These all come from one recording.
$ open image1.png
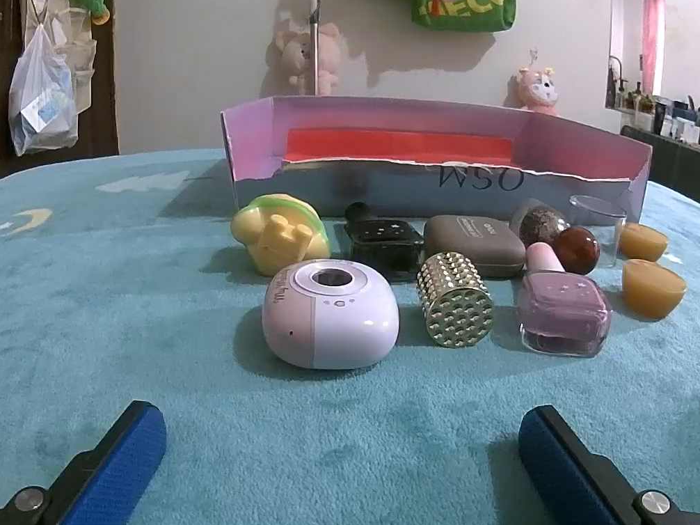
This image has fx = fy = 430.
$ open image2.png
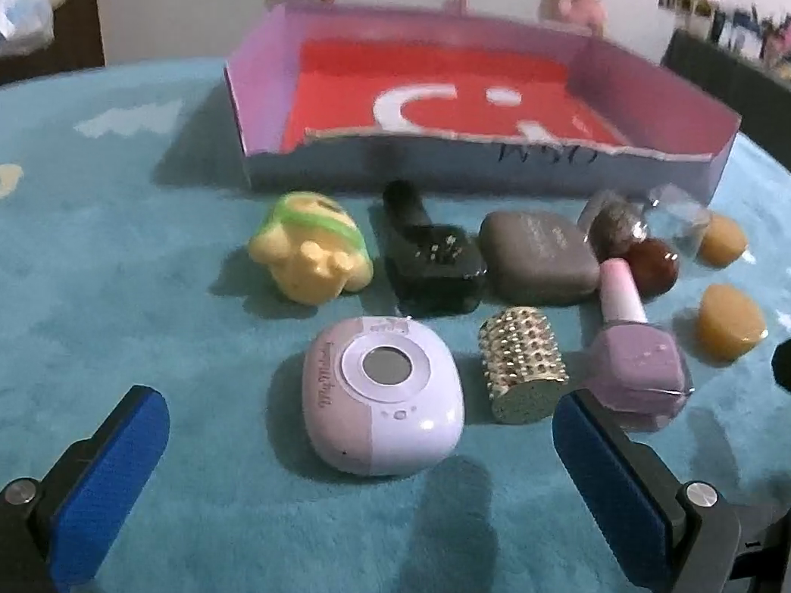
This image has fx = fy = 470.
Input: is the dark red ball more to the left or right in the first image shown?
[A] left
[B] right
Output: B
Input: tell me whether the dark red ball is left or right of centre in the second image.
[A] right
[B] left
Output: A
